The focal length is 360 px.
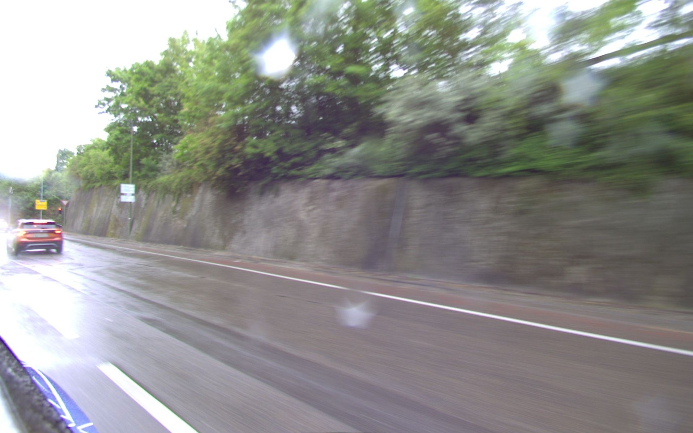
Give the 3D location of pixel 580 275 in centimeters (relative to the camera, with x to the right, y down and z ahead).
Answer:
(389, 95, 586)

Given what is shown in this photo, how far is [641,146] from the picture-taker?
5835mm

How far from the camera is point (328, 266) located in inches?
395

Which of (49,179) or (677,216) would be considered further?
(49,179)

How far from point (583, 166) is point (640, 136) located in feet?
3.14

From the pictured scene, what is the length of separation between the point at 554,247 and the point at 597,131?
2.23 metres

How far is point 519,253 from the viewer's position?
6625mm

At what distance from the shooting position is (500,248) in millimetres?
6838

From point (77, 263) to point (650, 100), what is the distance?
1659 centimetres

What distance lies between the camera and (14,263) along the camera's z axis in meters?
13.8

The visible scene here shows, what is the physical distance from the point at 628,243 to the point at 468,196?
2825mm

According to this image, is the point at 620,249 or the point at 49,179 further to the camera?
the point at 49,179

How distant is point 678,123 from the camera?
5.83 m

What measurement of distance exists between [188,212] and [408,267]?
45.0 feet

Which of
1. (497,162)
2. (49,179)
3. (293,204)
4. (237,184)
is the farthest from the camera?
(49,179)

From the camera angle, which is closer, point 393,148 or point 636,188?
point 636,188

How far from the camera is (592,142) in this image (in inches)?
254

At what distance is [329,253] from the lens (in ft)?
33.3

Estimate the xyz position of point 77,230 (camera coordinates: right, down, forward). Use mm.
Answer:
(-29064, 1649, 39652)

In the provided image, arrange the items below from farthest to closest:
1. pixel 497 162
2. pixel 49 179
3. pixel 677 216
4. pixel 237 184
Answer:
1. pixel 49 179
2. pixel 237 184
3. pixel 497 162
4. pixel 677 216

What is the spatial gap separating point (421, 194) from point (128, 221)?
962 inches

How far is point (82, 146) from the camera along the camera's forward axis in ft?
142

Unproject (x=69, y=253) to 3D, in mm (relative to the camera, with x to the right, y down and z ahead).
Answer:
(-13090, 1799, 17362)
